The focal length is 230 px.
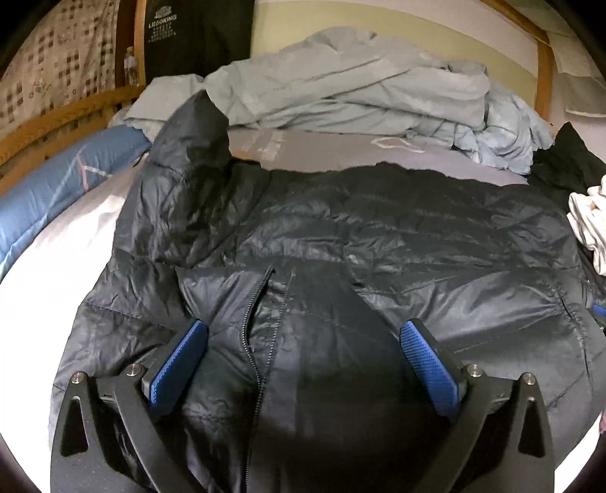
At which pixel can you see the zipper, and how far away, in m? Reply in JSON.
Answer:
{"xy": [244, 327], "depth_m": 0.113}

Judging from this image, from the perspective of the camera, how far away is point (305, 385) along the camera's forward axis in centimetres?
9.2

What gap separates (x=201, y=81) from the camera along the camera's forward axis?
502mm

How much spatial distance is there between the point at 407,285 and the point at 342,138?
492 millimetres

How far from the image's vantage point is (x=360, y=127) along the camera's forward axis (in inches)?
21.52

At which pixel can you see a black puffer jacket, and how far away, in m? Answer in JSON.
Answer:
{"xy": [378, 242], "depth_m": 0.175}

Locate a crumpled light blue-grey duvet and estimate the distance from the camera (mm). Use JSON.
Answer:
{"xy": [341, 87], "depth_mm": 469}

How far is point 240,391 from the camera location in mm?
87

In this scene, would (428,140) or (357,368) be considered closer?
(357,368)

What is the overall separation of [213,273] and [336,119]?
56.2cm

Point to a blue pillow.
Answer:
(49,197)

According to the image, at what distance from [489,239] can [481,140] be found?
0.629 meters

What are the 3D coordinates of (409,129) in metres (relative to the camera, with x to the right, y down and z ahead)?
(0.309, -0.355, 0.549)

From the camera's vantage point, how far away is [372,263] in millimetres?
159

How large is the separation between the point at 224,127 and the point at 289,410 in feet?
0.686

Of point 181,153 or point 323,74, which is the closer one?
point 181,153

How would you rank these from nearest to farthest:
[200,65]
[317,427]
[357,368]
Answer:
[317,427], [357,368], [200,65]

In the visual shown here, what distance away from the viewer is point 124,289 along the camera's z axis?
0.104 meters

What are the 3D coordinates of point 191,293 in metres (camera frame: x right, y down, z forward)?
(-0.064, 0.023, 0.123)

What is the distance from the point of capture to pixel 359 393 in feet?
0.287

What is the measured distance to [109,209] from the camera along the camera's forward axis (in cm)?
24.9
